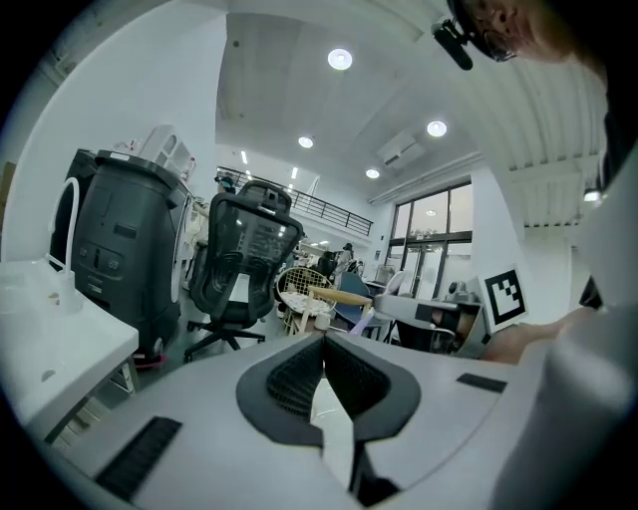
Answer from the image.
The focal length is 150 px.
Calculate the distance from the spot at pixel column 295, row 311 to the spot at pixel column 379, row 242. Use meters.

5.84

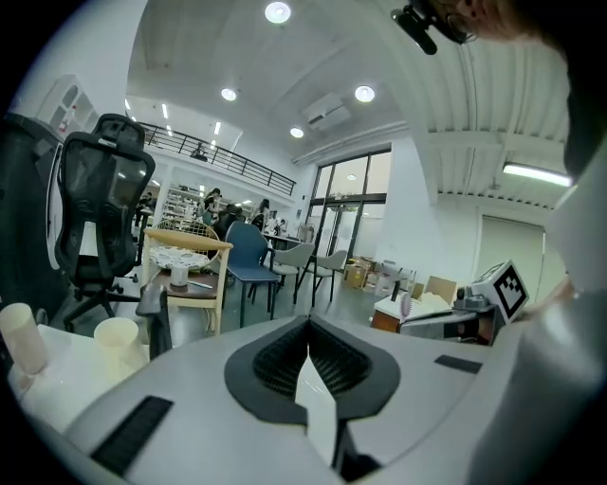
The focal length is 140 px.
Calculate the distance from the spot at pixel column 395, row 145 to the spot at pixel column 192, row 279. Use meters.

5.46

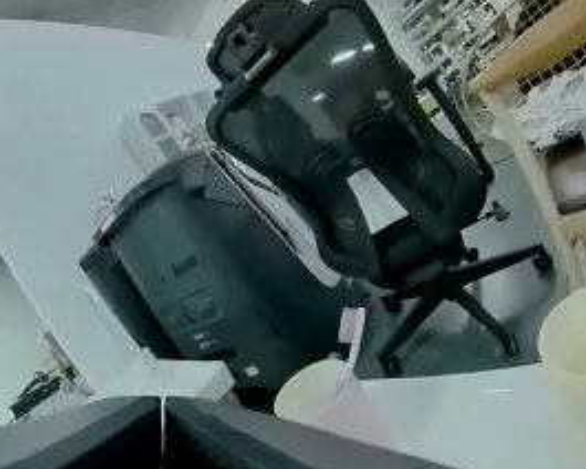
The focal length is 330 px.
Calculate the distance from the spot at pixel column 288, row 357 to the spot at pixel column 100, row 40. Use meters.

3.34

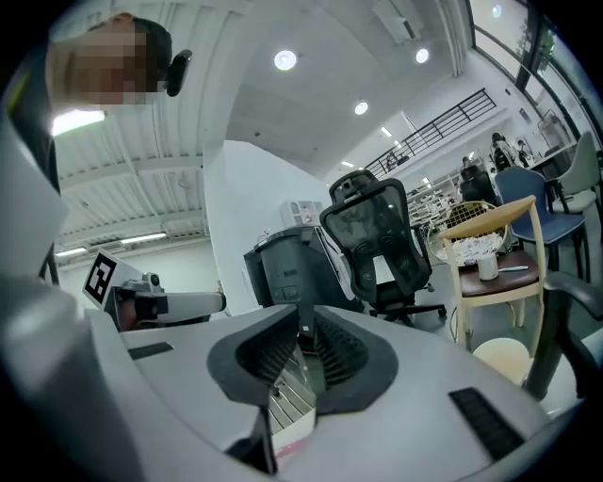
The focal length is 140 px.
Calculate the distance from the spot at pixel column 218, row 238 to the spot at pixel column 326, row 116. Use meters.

5.92

